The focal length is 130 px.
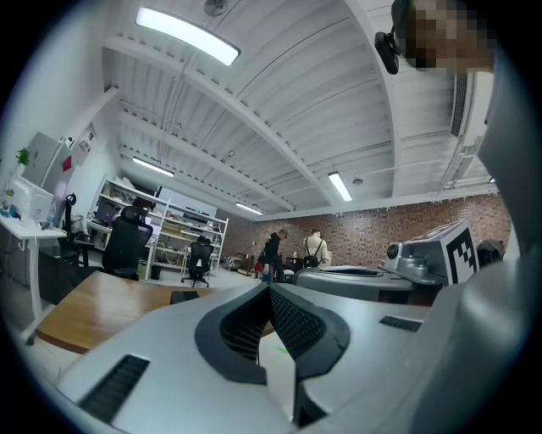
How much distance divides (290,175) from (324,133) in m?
1.367

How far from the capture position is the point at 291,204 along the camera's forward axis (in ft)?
15.418

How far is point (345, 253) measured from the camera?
3.051m

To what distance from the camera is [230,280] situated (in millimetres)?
3738

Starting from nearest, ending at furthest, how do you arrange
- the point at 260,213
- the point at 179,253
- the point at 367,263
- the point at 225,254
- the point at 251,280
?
the point at 367,263
the point at 179,253
the point at 251,280
the point at 260,213
the point at 225,254

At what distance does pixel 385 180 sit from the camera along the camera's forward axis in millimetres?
2412

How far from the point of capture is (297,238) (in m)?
4.189

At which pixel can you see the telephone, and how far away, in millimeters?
[185, 296], 450 millimeters

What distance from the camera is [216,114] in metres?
1.671

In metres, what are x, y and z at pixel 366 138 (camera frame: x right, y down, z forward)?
(1.574, -1.262, 1.635)

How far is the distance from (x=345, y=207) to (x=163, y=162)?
552.7 centimetres

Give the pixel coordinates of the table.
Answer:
[93,301]

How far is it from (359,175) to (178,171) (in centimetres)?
502.5

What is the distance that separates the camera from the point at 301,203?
4.538 metres

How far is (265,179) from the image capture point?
3371 millimetres

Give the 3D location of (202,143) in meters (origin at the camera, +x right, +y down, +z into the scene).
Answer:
(-1.436, -1.503, 2.306)

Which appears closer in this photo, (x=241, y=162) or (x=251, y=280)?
(x=241, y=162)

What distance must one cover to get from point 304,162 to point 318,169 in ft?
1.322

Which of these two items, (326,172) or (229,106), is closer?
(229,106)
